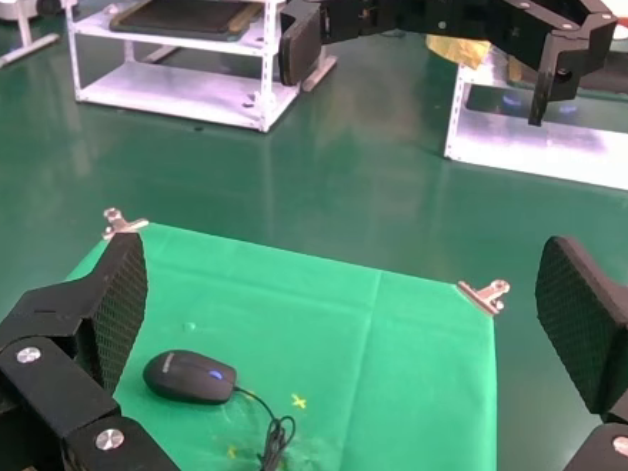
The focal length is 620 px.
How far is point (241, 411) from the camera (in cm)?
70.6
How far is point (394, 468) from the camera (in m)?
0.66
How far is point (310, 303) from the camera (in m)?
0.87
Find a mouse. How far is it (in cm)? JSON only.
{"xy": [187, 376], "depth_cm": 70.5}
